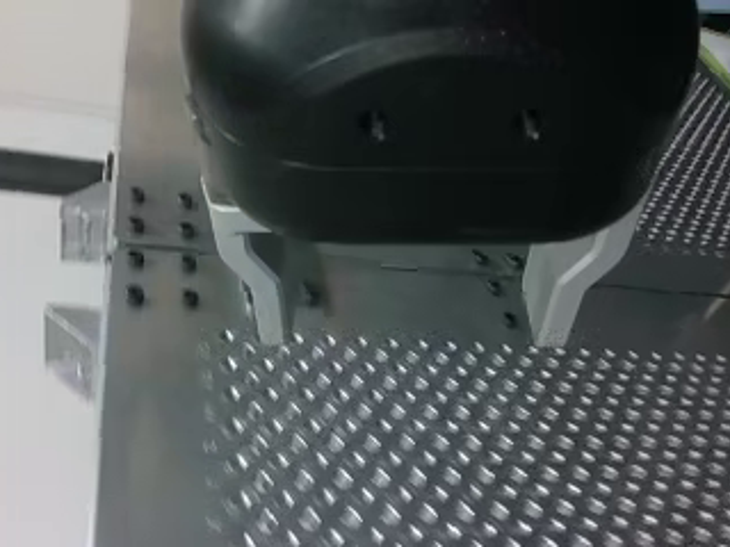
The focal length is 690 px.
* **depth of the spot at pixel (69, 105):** 54.9 centimetres
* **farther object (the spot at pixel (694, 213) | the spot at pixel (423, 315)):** The spot at pixel (694, 213)
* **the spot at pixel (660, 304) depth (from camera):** 53.8 centimetres
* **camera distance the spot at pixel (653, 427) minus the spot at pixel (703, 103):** -47.5 centimetres
